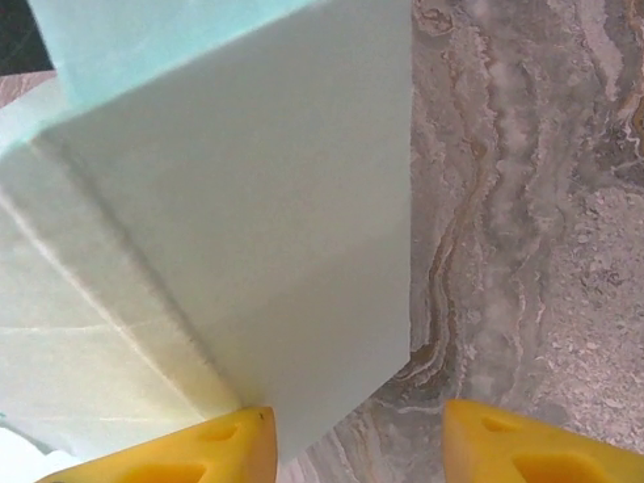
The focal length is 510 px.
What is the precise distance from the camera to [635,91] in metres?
0.23

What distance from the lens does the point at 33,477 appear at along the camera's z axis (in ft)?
0.94

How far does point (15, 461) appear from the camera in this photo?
29.6cm

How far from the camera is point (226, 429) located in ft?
0.27

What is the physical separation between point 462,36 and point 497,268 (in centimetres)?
13.3

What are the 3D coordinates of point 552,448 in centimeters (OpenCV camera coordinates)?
(3.3, 2.9, 7.0)

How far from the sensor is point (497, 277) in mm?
225

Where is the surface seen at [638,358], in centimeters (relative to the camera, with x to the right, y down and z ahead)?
(12.4, 4.6, 19.3)

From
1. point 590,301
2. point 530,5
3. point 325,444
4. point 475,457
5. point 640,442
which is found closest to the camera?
point 475,457

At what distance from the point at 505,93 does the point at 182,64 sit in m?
0.23

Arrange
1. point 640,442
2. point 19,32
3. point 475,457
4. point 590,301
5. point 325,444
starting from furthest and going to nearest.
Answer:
1. point 325,444
2. point 590,301
3. point 640,442
4. point 19,32
5. point 475,457

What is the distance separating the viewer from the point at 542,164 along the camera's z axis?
23.4 cm

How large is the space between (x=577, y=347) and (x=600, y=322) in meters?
0.01

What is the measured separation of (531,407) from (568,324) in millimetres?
37

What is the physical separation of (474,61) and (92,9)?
230mm

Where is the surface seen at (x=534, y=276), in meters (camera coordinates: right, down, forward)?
(0.093, 0.015, 0.219)

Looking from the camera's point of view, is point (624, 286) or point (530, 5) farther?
point (530, 5)

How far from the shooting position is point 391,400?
0.23m

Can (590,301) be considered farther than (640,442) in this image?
Yes

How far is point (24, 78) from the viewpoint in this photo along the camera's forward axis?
426 mm

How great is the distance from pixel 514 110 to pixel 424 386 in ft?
0.46

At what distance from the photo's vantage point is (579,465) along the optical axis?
0.07 metres

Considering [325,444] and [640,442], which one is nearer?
[640,442]
